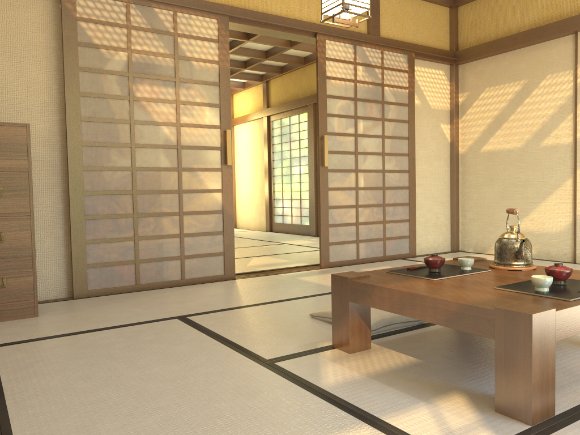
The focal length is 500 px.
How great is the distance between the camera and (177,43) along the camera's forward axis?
404 centimetres

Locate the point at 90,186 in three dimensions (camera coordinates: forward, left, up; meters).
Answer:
(3.72, 1.48, 0.23)

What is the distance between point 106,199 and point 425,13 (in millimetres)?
4148

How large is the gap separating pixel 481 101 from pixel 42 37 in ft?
14.9

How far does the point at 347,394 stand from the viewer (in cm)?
182

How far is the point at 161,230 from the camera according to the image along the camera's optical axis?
402 cm

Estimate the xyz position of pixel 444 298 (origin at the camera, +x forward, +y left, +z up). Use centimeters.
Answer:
(183, -56, -29)

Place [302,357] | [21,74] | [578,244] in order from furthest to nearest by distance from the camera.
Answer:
1. [578,244]
2. [21,74]
3. [302,357]

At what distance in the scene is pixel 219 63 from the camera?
4248 mm

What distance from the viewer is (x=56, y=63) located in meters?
3.66

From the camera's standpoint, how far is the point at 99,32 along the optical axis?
373 cm

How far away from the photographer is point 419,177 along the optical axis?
5.77 meters

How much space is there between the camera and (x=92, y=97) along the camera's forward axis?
12.2 feet

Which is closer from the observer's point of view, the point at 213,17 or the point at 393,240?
the point at 213,17

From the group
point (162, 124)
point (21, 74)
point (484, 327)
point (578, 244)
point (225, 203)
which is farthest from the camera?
point (578, 244)

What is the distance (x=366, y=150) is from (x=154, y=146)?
222 centimetres

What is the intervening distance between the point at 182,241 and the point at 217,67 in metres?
1.49

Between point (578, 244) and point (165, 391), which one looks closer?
point (165, 391)

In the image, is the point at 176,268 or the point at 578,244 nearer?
the point at 176,268

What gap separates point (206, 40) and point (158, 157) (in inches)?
42.3

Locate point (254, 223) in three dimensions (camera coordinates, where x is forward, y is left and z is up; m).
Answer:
(10.33, 0.73, -0.12)

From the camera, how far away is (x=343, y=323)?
2305mm

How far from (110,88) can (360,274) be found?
8.31ft
